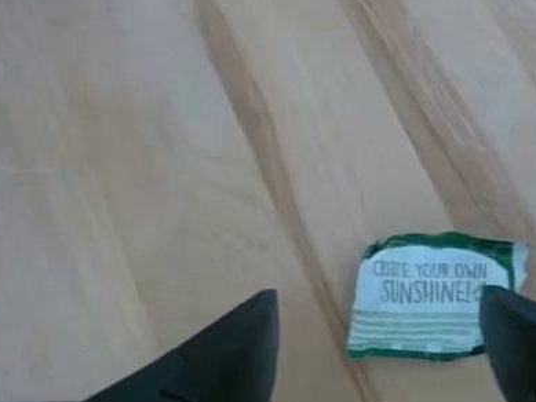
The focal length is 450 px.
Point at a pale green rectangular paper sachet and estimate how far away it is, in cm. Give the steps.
Location: (425, 271)
Edge pixels: (436, 360), (438, 234)
Apparent span = √((438 − 436)² + (360 − 234)²) = 126 px
Physical span ≈ 3.4 cm
Distance from the camera = focal length × physical span ÷ apparent span = 450 × 3.4 ÷ 126 = 12.1 cm
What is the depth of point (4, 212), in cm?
13.1
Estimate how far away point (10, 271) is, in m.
0.127
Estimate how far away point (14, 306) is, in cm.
12.5
